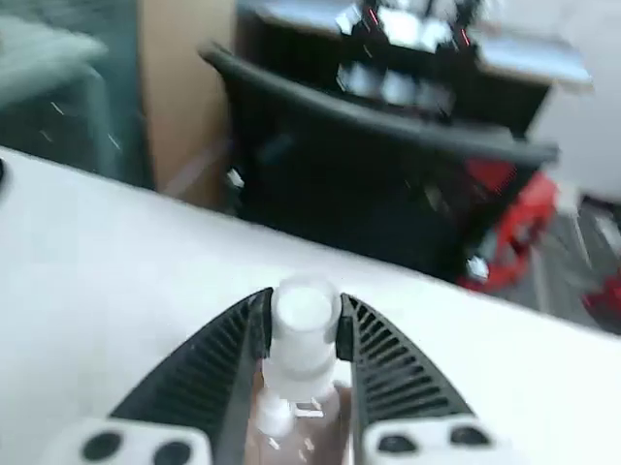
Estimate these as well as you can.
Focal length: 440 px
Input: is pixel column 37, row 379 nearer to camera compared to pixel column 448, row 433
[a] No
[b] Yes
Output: [a] No
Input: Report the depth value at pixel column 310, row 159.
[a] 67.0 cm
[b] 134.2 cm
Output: [a] 67.0 cm
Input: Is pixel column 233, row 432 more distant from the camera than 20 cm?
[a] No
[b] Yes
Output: [a] No
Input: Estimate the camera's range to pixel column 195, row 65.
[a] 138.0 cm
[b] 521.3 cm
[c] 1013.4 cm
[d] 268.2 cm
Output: [a] 138.0 cm
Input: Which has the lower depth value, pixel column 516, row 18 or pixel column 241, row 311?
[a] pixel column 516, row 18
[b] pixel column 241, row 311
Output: [b] pixel column 241, row 311
